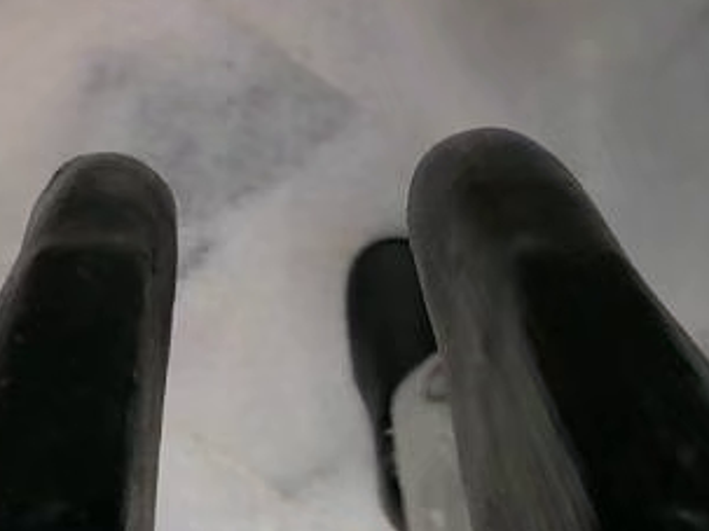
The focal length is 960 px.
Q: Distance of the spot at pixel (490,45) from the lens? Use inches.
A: That's 25 inches.
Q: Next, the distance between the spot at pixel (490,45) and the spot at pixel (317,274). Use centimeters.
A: roughly 19 centimeters
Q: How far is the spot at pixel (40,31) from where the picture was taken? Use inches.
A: Somewhere near 25 inches.
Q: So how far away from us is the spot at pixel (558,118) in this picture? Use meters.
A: I'd say 0.65 meters.
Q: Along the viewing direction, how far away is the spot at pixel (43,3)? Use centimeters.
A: Approximately 64 centimeters.
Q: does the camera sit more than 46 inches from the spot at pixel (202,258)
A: no
